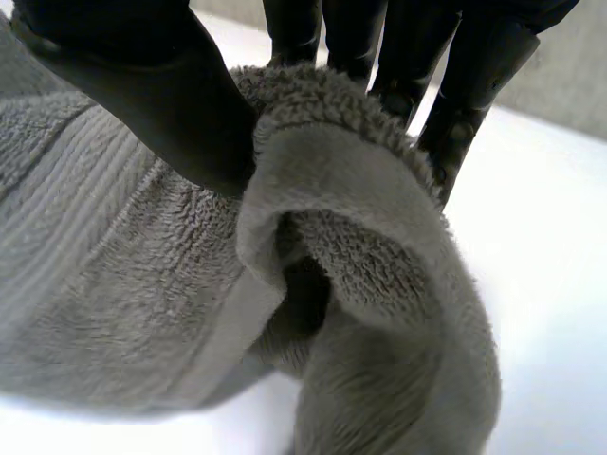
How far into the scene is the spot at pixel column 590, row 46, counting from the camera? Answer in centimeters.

Estimated at 45.7 centimeters.

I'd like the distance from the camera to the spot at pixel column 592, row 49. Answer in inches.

Roughly 18.0 inches.

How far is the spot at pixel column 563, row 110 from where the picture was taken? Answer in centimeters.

49.9 centimeters or so.

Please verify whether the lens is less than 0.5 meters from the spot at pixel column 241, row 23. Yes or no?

no

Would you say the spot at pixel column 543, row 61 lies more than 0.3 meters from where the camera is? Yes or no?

yes

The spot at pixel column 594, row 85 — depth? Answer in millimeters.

It's roughly 470 millimeters from the lens.

